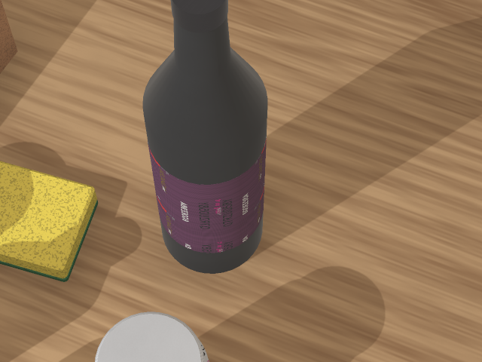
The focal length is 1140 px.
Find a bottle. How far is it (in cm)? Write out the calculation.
Location: (207, 142)
Edges: (147, 136), (266, 136)
Apparent span = 266 − 147 = 119 px
True span ≈ 7.3 cm
Distance from the camera = focal length × true span / apparent span = 1140 × 7.3 / 119 = 69.9 cm
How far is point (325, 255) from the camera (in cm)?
84.5
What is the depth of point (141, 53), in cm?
92.3
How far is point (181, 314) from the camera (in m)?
0.82
